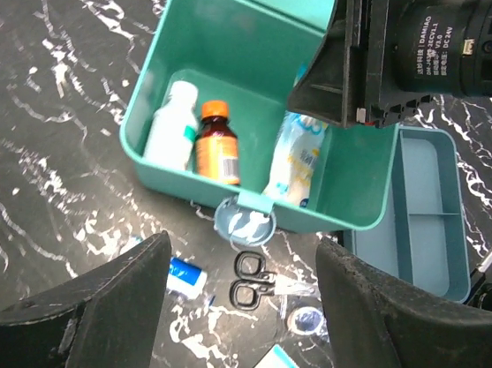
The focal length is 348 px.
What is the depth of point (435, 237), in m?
0.44
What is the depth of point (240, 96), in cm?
39.9
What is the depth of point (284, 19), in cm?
29.3
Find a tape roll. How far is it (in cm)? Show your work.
Pixel: (305, 319)
Edge pixels: (304, 306), (306, 334)
Apparent size = √((306 − 304)² + (334 − 306)²) = 28 px
Physical size ≈ 2.8 cm
Depth = focal length × physical size / apparent size = 348 × 2.8 / 28 = 34.8 cm
